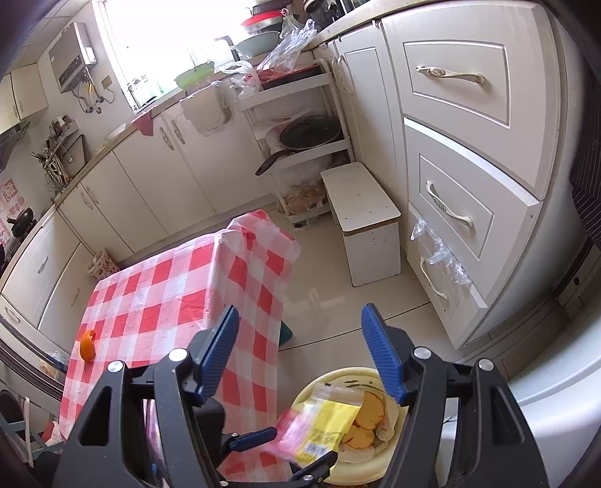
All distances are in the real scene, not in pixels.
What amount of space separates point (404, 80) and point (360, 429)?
71.5 centimetres

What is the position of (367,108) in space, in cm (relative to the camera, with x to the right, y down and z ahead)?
(18.9, -40.8, 54.7)

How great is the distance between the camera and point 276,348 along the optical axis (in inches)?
19.96

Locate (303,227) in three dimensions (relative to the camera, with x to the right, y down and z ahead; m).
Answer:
(0.014, -0.111, 1.058)

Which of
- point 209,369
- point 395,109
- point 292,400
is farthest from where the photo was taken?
point 292,400

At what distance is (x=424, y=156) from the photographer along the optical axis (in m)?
0.374

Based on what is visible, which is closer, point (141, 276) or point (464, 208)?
point (464, 208)

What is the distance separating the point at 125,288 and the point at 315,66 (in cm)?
91.6

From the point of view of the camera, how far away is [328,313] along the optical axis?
729 mm

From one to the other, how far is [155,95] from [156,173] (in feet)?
2.569

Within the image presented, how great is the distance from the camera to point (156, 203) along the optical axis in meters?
1.129

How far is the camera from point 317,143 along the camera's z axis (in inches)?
33.71

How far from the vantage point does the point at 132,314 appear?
36.7 centimetres

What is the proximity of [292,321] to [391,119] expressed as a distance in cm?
66.3

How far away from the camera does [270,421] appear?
36.7 cm

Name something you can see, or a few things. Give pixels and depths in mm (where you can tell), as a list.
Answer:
- yellow wrapper (327, 428)
- yellow bin (338, 379): 378 mm
- small white stool (368, 222): 599 mm
- checked tablecloth (150, 300): 377 mm

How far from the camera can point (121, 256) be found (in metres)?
1.320

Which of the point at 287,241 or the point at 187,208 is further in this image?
the point at 187,208
